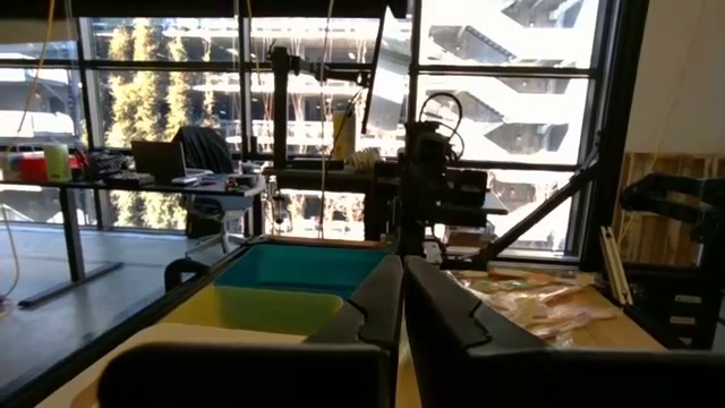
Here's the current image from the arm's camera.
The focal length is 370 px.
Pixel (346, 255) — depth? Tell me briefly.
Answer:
I'd say 0.66 metres.
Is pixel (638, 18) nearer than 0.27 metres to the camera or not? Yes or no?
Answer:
no
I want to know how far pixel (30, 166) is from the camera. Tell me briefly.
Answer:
The camera is 2.08 metres from pixel (30, 166).
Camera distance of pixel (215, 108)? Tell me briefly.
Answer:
Its depth is about 3.35 metres.
